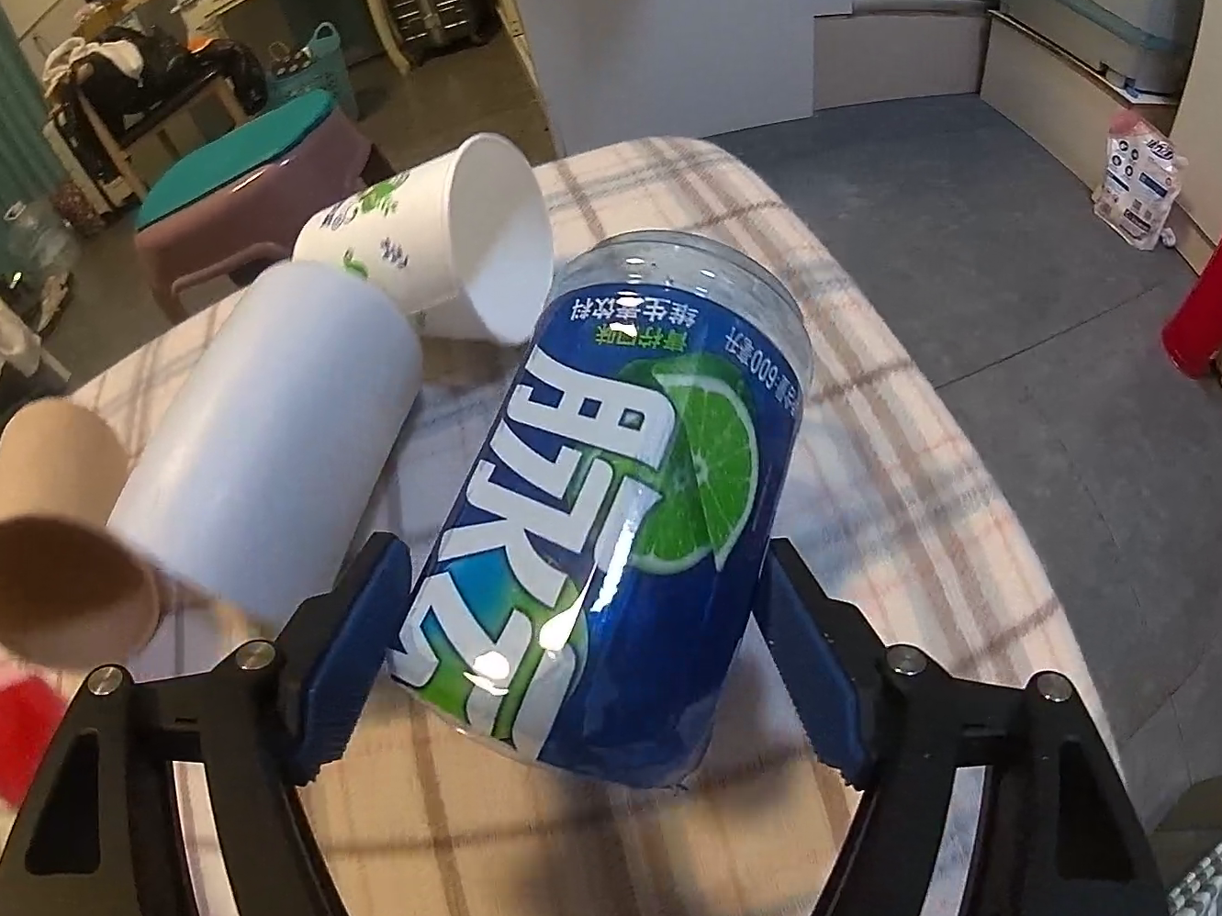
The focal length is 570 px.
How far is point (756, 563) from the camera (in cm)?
9.9
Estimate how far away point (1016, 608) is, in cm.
11.4
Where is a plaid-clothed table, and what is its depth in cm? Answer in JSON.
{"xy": [904, 512], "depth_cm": 13.9}
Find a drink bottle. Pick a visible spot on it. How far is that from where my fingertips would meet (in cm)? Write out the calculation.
Where the fingertips would meet: at (586, 549), depth ~ 12.9 cm
Drink bottle: at (620, 503), depth ~ 9.0 cm
Forward = object depth - fingertip depth = 9.0 - 12.9 = -3.9 cm
Right of the fingertips ~ 0.5 cm
Down from the fingertips ~ -1.9 cm
Straight-line distance = sqrt(forward**2 + right**2 + down**2) = sqrt((-3.9)**2 + 0.5**2 + (-1.9)**2) = 4.4 cm
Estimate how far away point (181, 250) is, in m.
0.53
